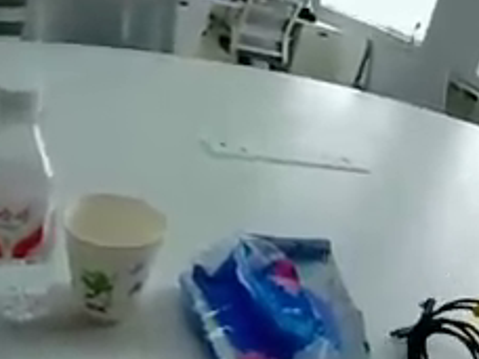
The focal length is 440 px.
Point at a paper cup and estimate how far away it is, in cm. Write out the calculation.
Pixel: (116, 231)
Opposite edges: (86, 311), (125, 195)
Size in the image = √((125 − 86)² + (311 − 195)²) = 122 px
Physical size ≈ 9.2 cm
Depth = focal length × physical size ÷ size in the image = 440 × 9.2 ÷ 122 = 33.2 cm
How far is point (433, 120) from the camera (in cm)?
130.6
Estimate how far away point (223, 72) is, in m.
1.065
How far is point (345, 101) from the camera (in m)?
1.146
